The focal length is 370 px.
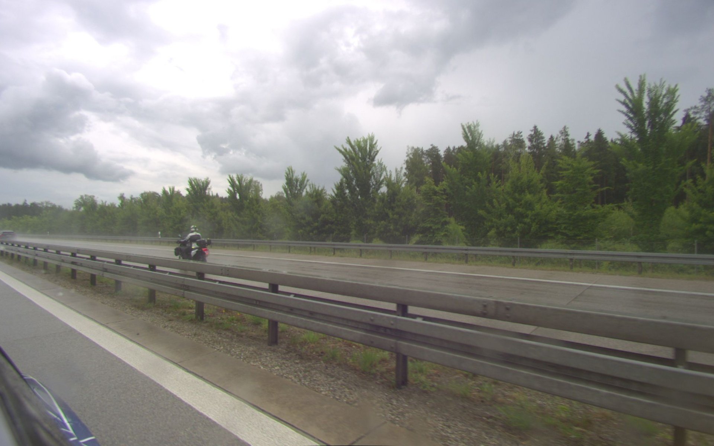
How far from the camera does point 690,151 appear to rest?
13426 millimetres

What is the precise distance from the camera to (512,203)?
57.5ft

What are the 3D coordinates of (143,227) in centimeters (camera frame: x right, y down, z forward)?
(-2525, 67, 4506)

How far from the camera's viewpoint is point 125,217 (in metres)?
49.4

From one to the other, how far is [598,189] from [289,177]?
20144 millimetres

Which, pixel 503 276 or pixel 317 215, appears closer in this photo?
pixel 503 276

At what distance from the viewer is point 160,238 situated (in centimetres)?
4487

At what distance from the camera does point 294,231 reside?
28.7 metres

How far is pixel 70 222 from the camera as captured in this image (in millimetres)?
69605

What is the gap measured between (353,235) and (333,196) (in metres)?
3.13

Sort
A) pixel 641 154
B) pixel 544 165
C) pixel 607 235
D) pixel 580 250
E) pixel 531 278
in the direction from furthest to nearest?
pixel 544 165, pixel 607 235, pixel 641 154, pixel 580 250, pixel 531 278

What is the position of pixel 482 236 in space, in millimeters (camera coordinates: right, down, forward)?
(6787, 743, 19141)

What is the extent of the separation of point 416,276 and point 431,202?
1005 centimetres

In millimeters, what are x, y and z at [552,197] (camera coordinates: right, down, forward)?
(9339, -1109, 17272)

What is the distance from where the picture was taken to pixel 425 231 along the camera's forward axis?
21.7 metres

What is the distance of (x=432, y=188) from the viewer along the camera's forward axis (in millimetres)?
20999

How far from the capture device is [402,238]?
22.0m

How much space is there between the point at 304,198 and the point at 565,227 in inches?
648

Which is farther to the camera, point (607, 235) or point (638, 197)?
point (607, 235)

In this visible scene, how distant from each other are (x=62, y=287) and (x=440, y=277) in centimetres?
1054

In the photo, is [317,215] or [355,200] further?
[317,215]

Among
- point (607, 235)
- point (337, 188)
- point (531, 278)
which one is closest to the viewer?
point (531, 278)

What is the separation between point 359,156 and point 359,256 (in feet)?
22.9
